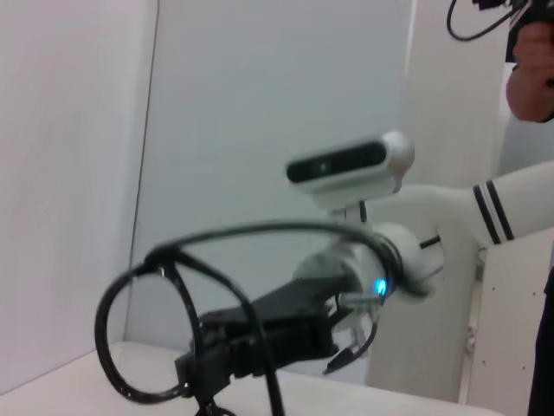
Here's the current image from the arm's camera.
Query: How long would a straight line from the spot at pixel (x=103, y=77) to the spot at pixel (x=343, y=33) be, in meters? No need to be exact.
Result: 0.35 m
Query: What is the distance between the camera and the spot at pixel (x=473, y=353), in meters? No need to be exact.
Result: 1.76 m
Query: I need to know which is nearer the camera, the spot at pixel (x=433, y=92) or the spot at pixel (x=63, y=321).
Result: The spot at pixel (x=63, y=321)
